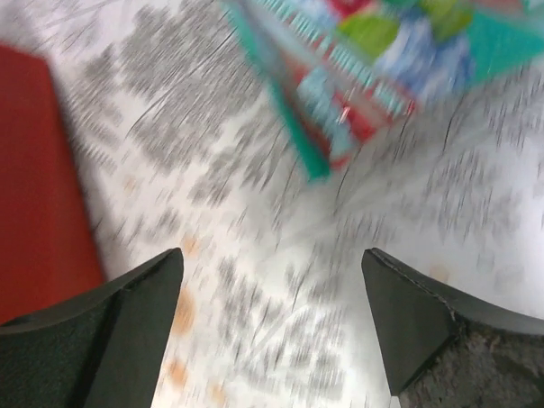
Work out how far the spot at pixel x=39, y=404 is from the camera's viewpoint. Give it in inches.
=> The depth is 2.5 inches.
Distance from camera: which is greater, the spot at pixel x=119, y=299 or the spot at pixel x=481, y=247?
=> That would be the spot at pixel x=481, y=247.
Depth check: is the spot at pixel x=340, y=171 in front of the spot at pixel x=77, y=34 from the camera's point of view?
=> Yes
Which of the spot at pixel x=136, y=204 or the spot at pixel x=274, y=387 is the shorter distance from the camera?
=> Should be the spot at pixel x=274, y=387.
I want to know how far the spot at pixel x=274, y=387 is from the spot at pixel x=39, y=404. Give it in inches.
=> Around 7.2 inches.
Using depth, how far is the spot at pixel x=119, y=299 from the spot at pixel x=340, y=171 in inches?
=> Just about 4.9 inches.
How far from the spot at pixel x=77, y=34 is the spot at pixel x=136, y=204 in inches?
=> The distance is about 5.3 inches.
